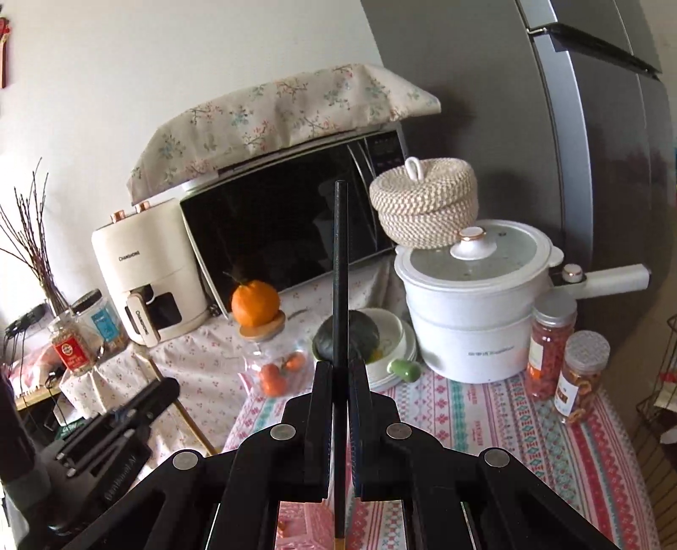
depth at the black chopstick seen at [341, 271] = 12.6 centimetres
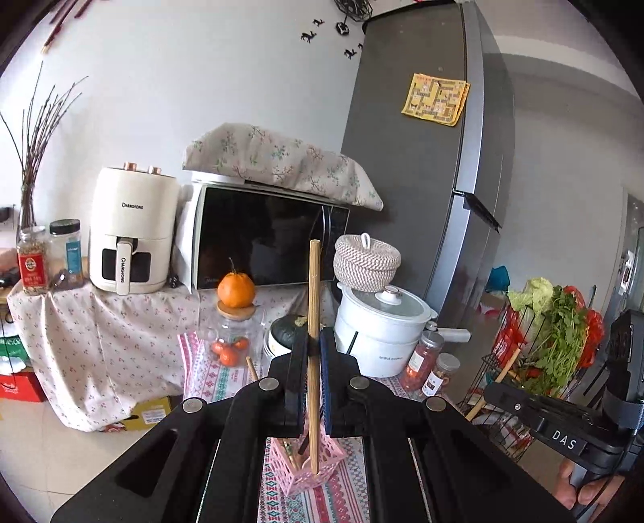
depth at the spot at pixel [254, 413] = 6.3 centimetres
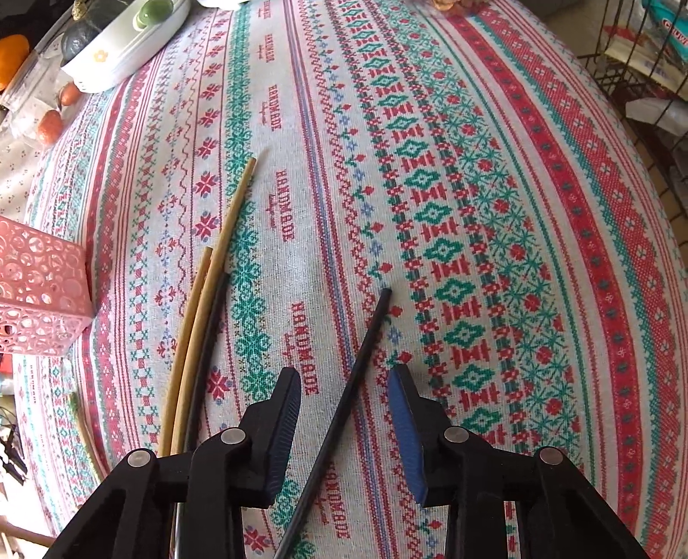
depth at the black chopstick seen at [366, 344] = 12.9 centimetres
